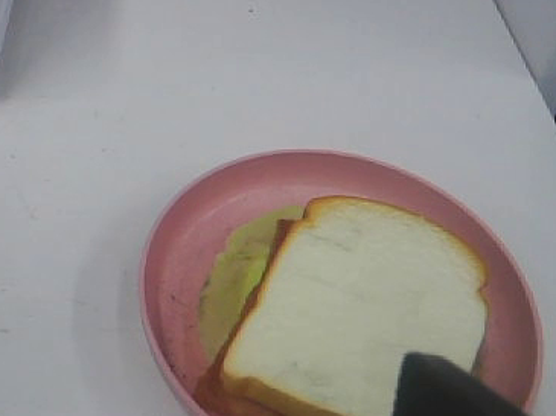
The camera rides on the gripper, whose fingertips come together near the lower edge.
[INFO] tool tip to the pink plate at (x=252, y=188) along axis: 333mm.
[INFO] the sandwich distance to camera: 374mm.
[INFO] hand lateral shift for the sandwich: Right by 77mm.
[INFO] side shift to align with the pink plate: Right by 54mm.
